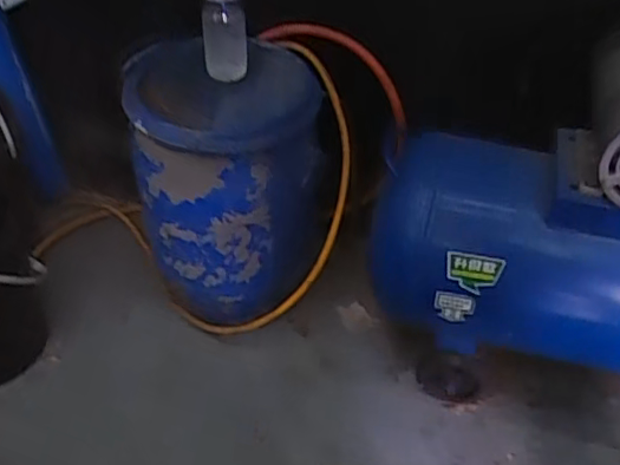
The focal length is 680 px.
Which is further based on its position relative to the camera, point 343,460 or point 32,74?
point 32,74

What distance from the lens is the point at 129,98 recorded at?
139.3 cm

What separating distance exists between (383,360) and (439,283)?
21.8 centimetres

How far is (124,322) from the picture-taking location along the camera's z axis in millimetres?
1635

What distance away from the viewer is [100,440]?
1.457 meters

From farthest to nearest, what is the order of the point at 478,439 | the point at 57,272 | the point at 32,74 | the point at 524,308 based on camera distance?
1. the point at 32,74
2. the point at 57,272
3. the point at 478,439
4. the point at 524,308

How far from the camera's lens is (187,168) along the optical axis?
52.40 inches

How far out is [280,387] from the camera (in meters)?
1.531

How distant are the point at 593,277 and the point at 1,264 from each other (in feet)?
4.475

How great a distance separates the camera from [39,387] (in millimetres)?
1540

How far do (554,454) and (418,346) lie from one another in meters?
0.363

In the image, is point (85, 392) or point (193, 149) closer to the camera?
point (193, 149)

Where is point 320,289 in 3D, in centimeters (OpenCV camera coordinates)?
(2.7, 14.2, 168.1)

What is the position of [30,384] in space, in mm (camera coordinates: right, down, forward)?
(-623, 338, 1541)

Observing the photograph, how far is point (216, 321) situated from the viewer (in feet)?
5.311

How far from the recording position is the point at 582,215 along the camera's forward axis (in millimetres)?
1147

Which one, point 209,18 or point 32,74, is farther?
point 32,74

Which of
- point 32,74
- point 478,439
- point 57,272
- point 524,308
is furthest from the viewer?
point 32,74

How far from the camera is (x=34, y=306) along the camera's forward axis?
1.526 meters

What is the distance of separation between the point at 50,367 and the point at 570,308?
1.136 m

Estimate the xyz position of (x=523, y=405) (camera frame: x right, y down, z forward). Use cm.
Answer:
(47.3, 38.3, 148.2)

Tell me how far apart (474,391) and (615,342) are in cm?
34.7

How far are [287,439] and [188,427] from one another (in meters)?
0.216
